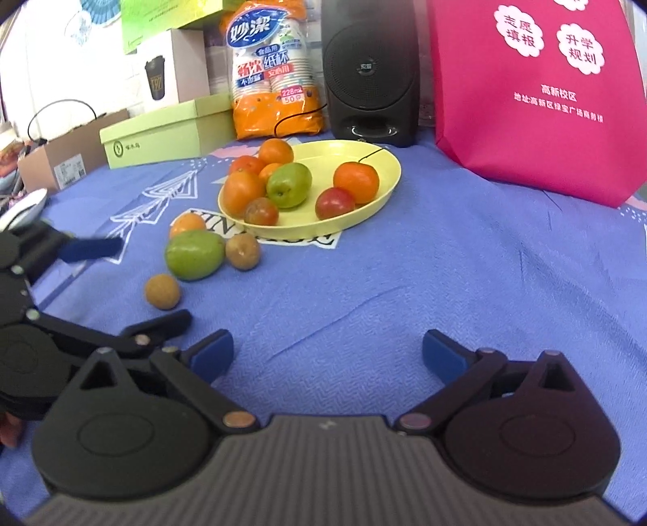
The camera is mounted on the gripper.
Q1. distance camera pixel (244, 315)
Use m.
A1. ~0.181 meters.

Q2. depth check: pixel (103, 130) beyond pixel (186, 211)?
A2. Yep.

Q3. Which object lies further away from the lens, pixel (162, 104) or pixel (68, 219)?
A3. Pixel (162, 104).

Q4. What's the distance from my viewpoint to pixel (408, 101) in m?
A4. ~0.338 meters.

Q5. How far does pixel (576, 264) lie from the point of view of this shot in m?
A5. ~0.177 meters.

